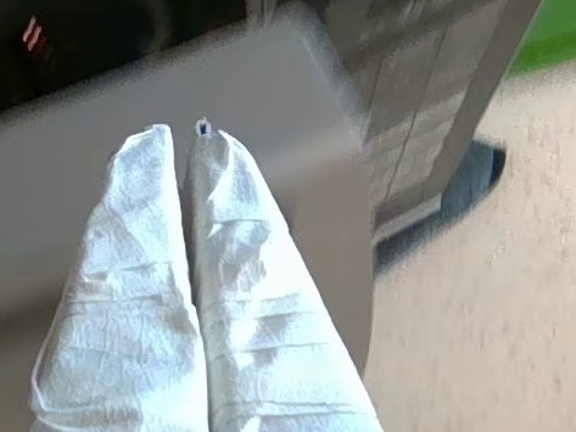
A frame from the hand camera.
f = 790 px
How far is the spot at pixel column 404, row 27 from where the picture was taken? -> 21.6 cm
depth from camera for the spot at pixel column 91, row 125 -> 14.1 cm
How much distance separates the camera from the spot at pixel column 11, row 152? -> 14.0 cm
